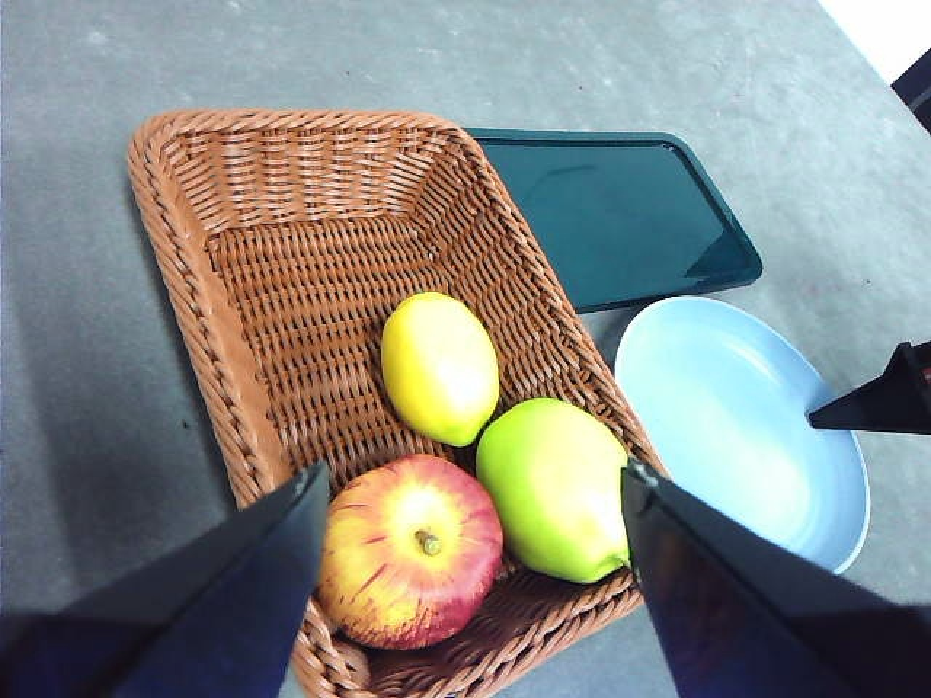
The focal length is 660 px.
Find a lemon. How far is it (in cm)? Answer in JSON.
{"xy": [440, 367], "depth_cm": 30.5}
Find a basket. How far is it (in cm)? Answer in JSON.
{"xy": [205, 291], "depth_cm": 28.0}
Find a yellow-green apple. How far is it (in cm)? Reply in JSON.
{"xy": [556, 489], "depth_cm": 27.9}
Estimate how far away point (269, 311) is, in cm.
34.7
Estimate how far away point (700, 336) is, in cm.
49.0
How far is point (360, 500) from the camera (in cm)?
24.8
